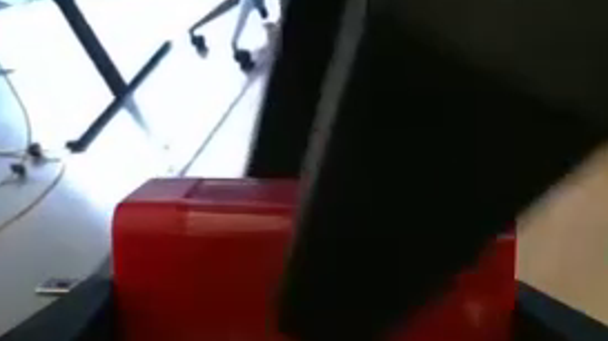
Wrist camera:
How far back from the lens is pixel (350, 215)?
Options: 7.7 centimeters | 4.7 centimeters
7.7 centimeters
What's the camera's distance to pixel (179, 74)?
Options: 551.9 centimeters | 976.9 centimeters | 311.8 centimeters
311.8 centimeters
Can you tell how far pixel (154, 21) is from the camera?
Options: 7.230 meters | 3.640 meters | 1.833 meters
3.640 meters
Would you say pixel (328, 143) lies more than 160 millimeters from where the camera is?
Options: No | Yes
No
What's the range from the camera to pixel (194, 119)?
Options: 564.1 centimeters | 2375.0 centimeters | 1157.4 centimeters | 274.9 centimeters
274.9 centimeters
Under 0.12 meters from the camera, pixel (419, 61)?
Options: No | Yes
Yes
